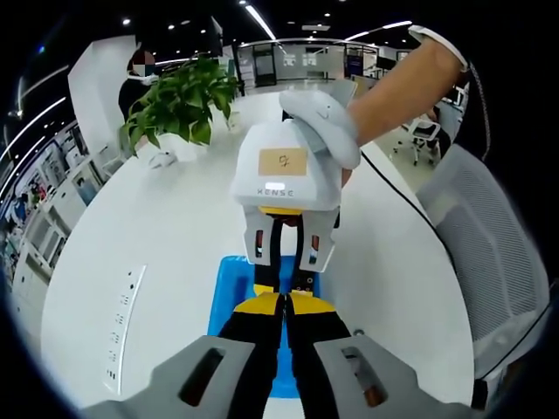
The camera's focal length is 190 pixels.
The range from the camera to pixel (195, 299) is 233 millimetres.
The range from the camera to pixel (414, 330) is 165 millimetres.
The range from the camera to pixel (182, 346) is 179 millimetres.
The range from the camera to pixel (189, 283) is 254 millimetres.
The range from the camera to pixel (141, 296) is 230 millimetres.
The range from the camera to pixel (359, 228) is 304 millimetres.
